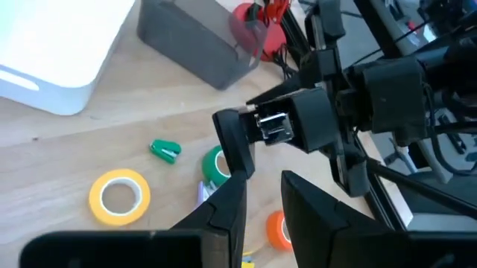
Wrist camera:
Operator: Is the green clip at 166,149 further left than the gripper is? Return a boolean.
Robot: True
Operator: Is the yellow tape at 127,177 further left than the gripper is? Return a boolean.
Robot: True
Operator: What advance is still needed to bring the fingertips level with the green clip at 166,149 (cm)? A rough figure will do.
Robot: 20 cm.
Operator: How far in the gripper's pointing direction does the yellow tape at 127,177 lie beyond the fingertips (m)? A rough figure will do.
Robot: 0.15 m.
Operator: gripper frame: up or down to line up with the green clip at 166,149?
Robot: Down.
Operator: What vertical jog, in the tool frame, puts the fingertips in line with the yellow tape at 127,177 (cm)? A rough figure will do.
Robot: Down 8 cm.
